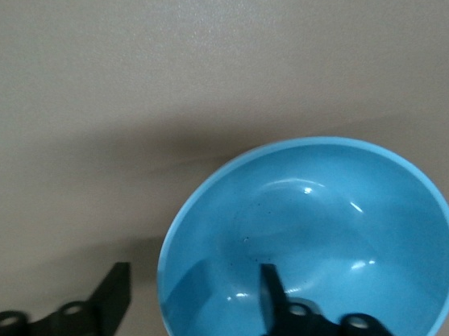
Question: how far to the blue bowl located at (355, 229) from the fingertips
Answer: about 9.1 cm

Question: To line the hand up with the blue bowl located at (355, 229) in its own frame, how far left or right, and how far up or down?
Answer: 8.8 cm to the right / 2.4 cm up

